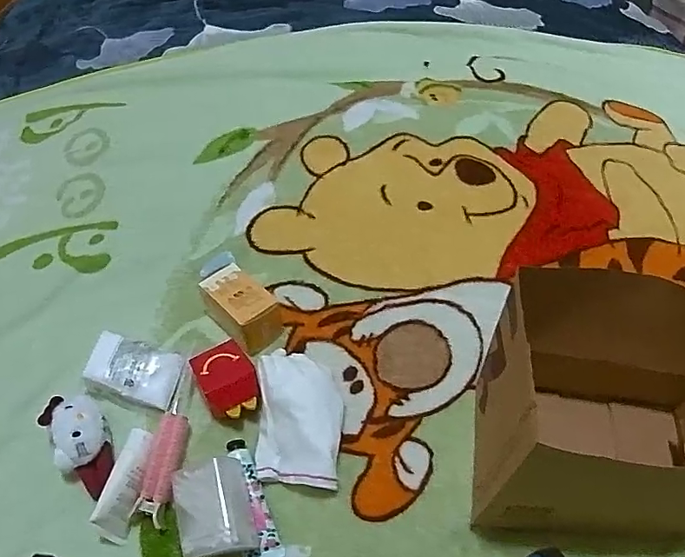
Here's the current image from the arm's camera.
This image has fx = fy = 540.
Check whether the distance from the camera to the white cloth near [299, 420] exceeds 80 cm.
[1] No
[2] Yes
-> 1
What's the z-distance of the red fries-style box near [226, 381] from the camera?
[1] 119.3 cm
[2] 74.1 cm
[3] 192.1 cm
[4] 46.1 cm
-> 4
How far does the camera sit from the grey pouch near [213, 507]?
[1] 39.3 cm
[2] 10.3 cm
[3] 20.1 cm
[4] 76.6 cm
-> 1
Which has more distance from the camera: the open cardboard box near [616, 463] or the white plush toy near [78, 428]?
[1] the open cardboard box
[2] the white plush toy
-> 2
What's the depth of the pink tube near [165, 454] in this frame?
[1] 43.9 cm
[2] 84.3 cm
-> 1
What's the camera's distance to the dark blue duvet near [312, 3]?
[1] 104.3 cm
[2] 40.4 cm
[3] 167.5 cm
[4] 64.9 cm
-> 1
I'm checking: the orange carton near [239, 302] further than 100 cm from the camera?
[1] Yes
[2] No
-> 2
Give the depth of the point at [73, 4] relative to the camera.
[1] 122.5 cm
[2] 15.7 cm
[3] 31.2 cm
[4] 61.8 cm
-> 1
